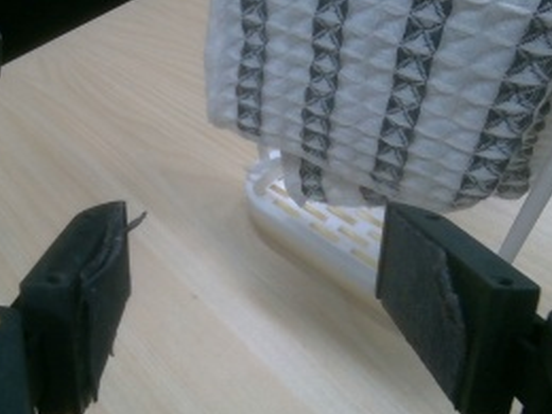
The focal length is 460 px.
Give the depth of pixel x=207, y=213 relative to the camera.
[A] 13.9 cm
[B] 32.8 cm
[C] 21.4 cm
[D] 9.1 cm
B
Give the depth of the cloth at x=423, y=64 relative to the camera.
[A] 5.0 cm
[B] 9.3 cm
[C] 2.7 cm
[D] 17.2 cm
D
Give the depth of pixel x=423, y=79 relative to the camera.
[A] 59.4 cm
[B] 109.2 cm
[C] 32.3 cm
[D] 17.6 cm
D
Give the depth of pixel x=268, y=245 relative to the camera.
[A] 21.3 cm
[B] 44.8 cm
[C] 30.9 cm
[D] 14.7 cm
C
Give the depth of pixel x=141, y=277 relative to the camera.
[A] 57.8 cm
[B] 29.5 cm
B
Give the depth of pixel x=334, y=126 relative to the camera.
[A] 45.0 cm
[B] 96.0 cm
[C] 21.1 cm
C
